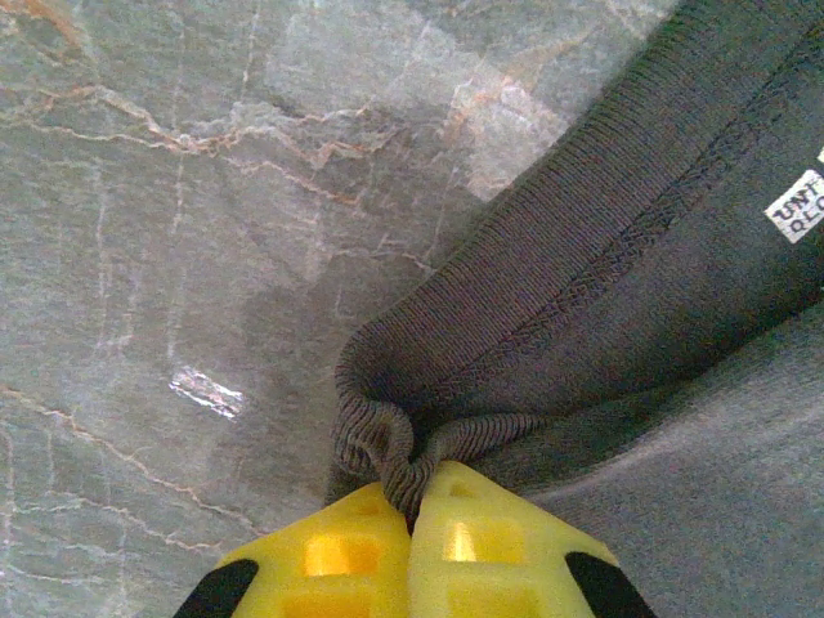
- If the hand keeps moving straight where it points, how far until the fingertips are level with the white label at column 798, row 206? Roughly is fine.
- 16 mm
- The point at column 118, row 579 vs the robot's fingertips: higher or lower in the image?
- lower
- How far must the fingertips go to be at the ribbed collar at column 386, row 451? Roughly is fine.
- 14 mm
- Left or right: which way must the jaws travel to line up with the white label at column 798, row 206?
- right
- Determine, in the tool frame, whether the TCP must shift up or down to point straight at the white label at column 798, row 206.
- up
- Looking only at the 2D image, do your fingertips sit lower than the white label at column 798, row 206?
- yes
